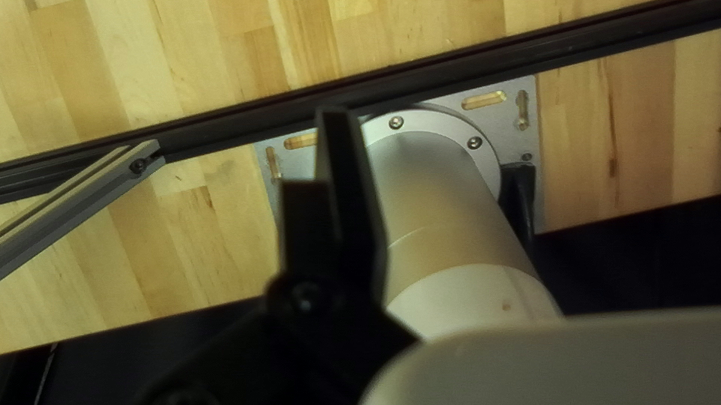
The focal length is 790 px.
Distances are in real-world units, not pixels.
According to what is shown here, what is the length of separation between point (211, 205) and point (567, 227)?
25.4 cm

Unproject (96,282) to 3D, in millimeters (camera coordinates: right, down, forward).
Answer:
(-191, 58, 561)

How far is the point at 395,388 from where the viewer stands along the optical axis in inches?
2.99

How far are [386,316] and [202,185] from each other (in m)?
0.444

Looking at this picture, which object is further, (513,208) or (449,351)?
(513,208)

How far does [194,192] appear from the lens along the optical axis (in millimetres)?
533

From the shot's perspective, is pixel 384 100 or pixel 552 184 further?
pixel 552 184

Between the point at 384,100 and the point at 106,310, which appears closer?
the point at 384,100

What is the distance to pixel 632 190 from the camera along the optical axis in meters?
0.585

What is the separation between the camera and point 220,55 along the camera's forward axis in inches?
19.05

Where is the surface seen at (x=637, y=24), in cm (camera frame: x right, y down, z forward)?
(16.9, -11.1, 51.2)

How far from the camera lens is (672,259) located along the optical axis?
2.231ft

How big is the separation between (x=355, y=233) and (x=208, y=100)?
1.334 feet

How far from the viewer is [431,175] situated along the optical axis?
1.510ft

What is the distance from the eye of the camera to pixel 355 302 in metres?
0.103

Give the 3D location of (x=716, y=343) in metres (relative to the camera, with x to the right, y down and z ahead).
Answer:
(0.033, 0.013, 0.080)

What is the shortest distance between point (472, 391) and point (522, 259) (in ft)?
1.132

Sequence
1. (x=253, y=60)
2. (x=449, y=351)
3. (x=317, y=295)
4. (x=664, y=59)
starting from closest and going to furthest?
(x=449, y=351) < (x=317, y=295) < (x=253, y=60) < (x=664, y=59)

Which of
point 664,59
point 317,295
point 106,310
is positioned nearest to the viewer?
point 317,295

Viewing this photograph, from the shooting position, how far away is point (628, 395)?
0.074 m

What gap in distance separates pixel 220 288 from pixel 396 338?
49.9 cm

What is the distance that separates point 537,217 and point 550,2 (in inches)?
6.18

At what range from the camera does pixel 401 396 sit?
0.075m
